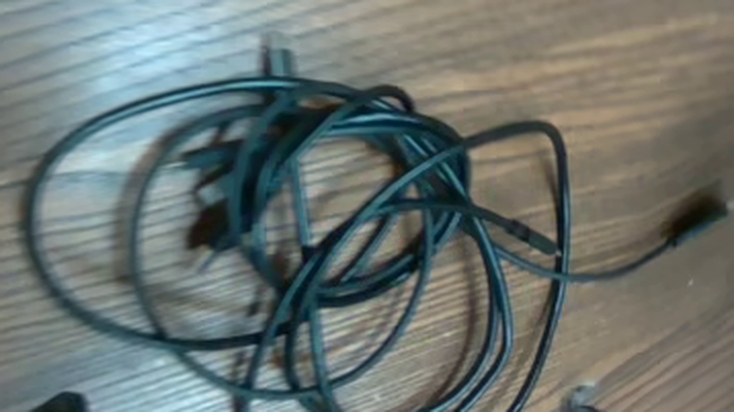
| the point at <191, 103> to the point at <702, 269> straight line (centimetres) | 29.5 |
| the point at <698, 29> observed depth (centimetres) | 35.4 |
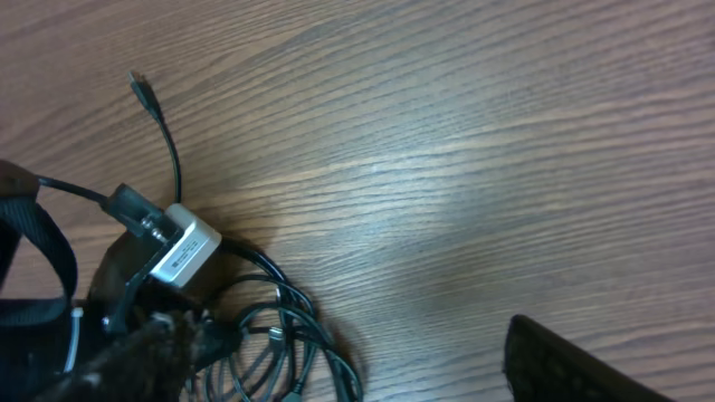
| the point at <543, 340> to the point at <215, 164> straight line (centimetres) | 29.8 |
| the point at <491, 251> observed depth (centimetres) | 27.4 |
